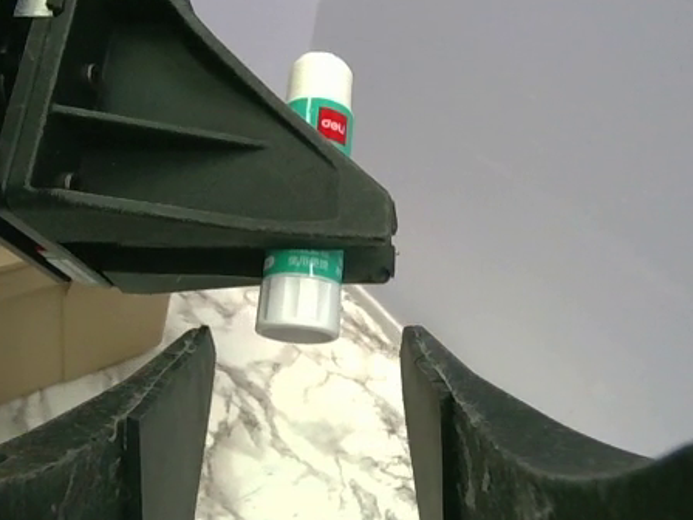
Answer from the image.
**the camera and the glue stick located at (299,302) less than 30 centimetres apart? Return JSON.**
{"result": true}

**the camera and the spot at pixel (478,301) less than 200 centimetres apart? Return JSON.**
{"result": true}

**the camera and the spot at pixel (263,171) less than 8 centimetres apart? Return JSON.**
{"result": false}

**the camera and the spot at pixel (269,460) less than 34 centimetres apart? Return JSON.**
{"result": false}

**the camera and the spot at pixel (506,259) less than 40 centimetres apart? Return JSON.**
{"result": false}

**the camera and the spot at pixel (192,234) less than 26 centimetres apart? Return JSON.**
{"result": true}

